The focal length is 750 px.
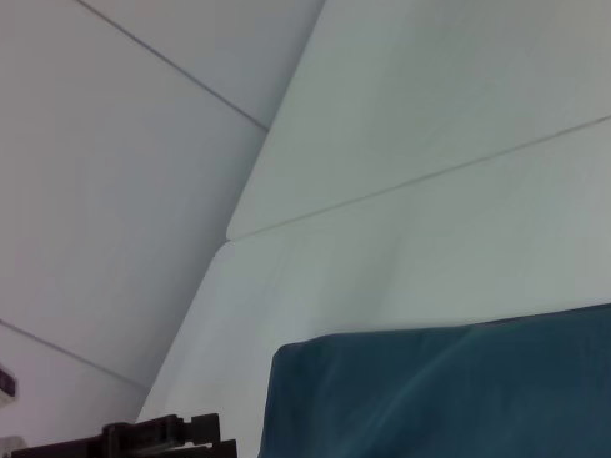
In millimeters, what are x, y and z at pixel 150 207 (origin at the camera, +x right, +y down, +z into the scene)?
(-208, -29, 1030)

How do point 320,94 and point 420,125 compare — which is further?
point 320,94

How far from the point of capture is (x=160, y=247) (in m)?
1.035

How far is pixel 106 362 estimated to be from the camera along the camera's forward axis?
3.278 feet

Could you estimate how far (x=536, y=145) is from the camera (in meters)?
0.538

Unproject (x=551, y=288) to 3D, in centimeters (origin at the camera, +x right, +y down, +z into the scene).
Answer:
(14.8, 3.6, 45.2)

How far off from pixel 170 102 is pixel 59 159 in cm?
16.7

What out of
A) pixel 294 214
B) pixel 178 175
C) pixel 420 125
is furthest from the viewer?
pixel 178 175

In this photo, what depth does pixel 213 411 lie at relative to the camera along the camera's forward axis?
77.4cm

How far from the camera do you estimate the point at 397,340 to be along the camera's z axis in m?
0.548

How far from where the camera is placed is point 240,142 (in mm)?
1098

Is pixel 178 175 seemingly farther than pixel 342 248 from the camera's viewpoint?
Yes

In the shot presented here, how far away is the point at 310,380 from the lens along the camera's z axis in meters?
0.623

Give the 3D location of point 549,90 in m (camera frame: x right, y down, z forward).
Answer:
(0.183, -0.104, 0.561)

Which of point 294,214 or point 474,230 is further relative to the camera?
point 294,214

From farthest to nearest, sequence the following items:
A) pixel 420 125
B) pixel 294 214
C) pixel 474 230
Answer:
1. pixel 294 214
2. pixel 420 125
3. pixel 474 230

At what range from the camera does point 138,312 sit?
3.343 ft

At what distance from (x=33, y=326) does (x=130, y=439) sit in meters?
0.464

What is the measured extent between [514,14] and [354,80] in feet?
0.905

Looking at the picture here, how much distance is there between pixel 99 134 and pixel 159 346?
11.45 inches

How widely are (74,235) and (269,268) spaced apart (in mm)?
292

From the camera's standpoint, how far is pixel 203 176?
106.7cm

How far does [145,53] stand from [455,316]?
0.671 m
